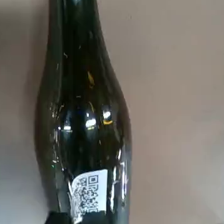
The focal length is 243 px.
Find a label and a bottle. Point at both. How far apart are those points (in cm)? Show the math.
Label: at (89, 194), depth ≈ 19.0 cm
Bottle: at (83, 129), depth ≈ 17.7 cm
Difference in the image plane ≈ 5.0 cm
Depth difference = 19.0 − 17.7 = 1.3 cm
Distance = √(difference in the image plane² + depth difference²) = √(5.0² + 1.3²) = 5.2 cm
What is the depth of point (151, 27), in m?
0.224
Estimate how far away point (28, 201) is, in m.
0.280
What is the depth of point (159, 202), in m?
0.371
